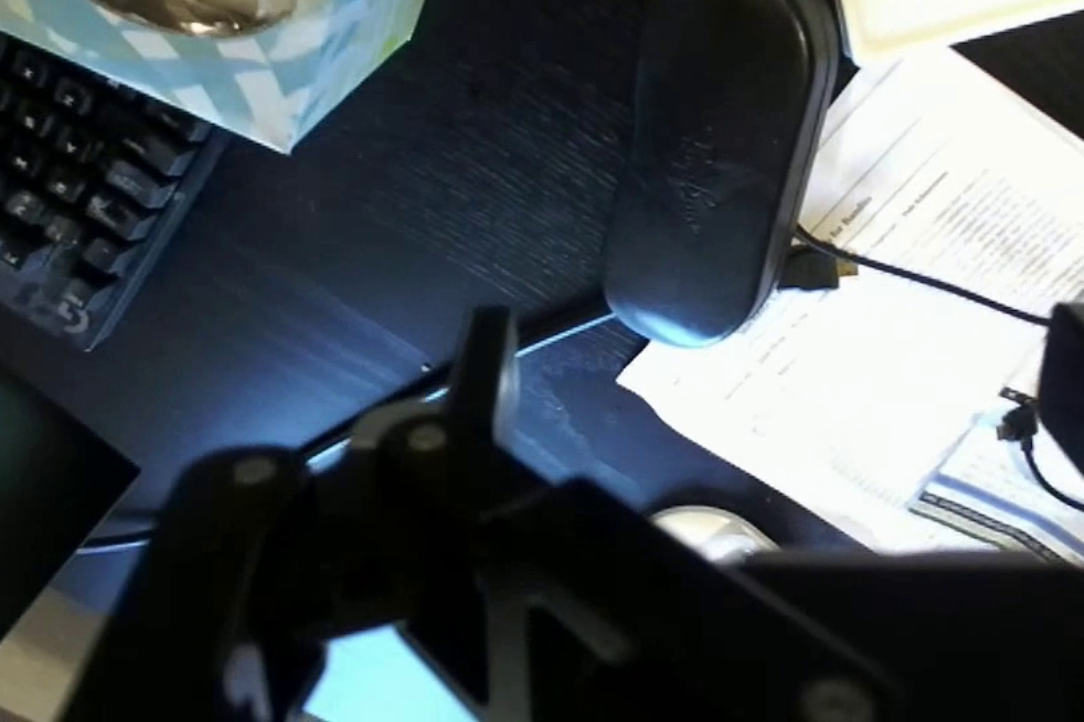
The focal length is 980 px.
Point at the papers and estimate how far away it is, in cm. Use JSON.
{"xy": [874, 378], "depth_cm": 47.5}
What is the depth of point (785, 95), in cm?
35.8
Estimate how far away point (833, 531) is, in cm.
52.7
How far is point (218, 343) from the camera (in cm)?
51.0
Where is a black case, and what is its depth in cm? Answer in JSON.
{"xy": [725, 149], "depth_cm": 37.8}
